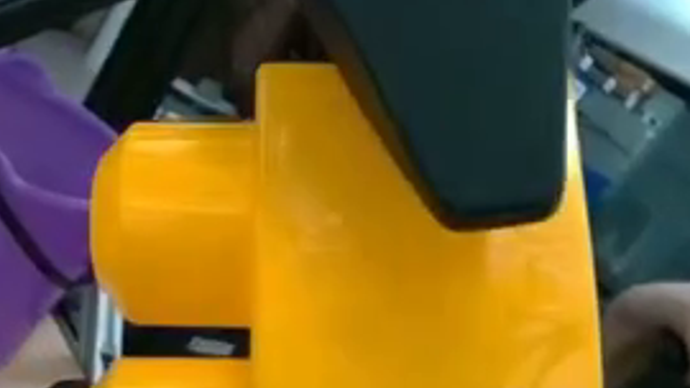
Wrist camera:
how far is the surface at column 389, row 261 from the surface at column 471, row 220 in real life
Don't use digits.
Fourteen millimetres.
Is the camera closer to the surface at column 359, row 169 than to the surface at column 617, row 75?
Yes.
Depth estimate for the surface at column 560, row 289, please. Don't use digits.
Ninety-four millimetres.
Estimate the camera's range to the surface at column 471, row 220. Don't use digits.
Eighty-one millimetres.
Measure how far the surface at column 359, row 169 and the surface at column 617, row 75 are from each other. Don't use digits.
Five thousand five hundred eighty-six millimetres.
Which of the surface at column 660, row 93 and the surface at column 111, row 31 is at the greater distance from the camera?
The surface at column 660, row 93.
